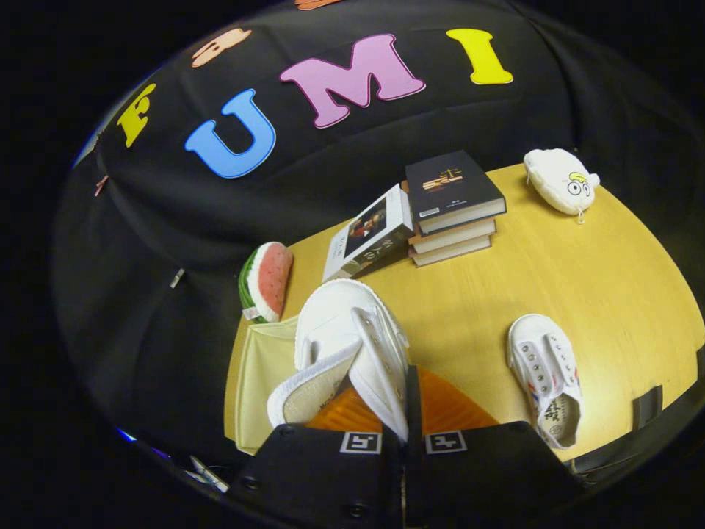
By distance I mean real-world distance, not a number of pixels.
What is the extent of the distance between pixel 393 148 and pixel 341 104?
0.225 meters

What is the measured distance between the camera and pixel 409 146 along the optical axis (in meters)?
0.636

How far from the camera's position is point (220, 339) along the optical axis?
0.937 metres

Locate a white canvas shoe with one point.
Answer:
(349,345)

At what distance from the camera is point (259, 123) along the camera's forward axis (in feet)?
1.870

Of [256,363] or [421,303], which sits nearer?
[256,363]

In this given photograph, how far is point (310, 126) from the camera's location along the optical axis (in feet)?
1.952

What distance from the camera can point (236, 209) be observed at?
790 millimetres

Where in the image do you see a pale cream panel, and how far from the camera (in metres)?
[261,375], 0.339 metres

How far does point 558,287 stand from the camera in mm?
287

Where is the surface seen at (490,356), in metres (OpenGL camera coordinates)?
(0.201, -0.160, -0.292)

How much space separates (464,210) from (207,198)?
2.768 feet

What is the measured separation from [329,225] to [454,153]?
1.654 ft

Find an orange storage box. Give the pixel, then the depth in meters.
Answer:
(453, 407), 0.080 meters

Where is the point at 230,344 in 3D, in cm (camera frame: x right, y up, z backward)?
(-58.5, -40.2, -95.2)

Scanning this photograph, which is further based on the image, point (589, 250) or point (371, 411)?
point (589, 250)

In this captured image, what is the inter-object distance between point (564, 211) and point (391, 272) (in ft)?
1.360

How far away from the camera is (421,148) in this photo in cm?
63.7

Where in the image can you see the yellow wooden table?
(588, 279)

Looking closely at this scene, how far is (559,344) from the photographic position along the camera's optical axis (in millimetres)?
196

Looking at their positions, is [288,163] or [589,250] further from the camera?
[288,163]
